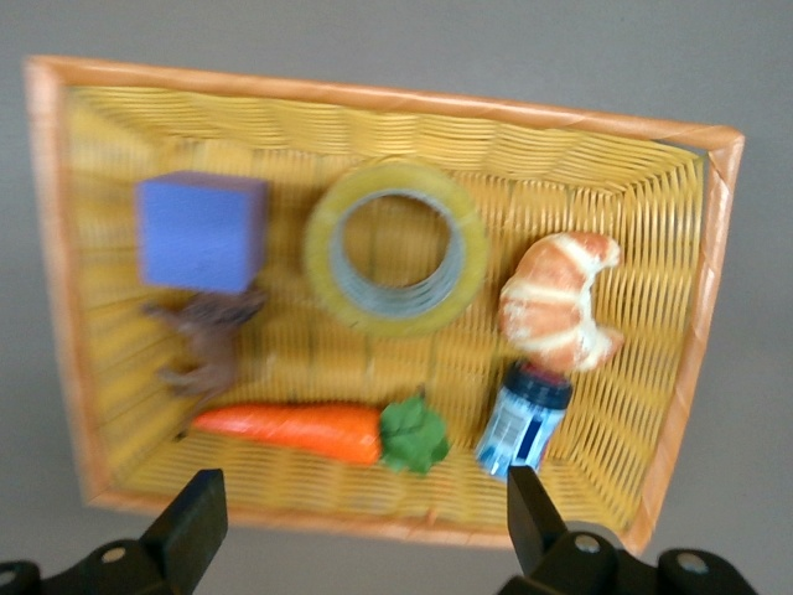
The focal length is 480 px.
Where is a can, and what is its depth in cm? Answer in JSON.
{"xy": [523, 420], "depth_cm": 32.7}
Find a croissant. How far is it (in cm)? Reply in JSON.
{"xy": [559, 303], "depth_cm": 30.4}
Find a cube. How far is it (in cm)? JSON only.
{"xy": [202, 229], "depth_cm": 27.4}
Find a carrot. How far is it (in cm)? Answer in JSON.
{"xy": [297, 428], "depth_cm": 35.4}
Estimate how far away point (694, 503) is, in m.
0.393
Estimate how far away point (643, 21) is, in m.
0.306
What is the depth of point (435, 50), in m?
0.312
